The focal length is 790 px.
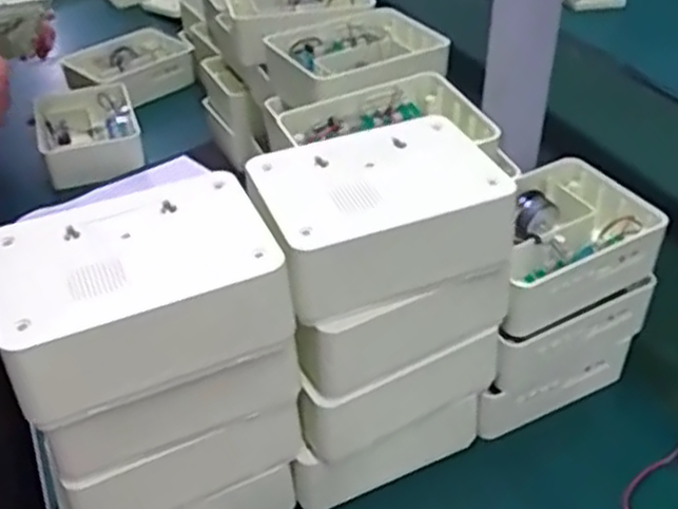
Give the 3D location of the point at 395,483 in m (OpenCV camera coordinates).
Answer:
(0.041, 0.162, 0.561)

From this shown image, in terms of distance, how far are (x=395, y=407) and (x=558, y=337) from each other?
130mm

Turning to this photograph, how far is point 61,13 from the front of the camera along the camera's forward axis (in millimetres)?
1248

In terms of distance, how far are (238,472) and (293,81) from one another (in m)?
0.37

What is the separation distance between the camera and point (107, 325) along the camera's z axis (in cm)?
37.3

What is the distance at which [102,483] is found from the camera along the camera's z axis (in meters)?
0.44

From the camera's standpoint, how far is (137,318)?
0.38 m

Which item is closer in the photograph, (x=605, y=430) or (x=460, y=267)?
(x=460, y=267)

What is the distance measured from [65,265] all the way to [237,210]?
0.09m

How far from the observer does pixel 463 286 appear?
1.553ft

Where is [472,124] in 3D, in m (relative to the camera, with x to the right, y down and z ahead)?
(0.103, -0.100, 0.596)

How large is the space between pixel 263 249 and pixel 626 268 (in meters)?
0.28

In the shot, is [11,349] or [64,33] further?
[64,33]

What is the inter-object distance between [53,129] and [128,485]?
0.56 m

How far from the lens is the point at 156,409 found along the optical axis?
422 millimetres

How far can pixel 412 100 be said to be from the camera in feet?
2.06

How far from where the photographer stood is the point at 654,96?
1.00 meters

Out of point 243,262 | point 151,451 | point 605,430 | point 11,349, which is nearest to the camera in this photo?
point 11,349

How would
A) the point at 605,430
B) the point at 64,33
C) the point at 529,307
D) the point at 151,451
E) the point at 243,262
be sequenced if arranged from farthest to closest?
the point at 64,33 → the point at 605,430 → the point at 529,307 → the point at 151,451 → the point at 243,262

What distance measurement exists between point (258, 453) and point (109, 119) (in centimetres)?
55.1

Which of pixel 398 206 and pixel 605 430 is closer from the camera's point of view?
pixel 398 206

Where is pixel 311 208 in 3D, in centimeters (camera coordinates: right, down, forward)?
(-1.5, -2.6, 43.8)

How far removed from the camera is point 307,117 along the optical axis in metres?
0.60
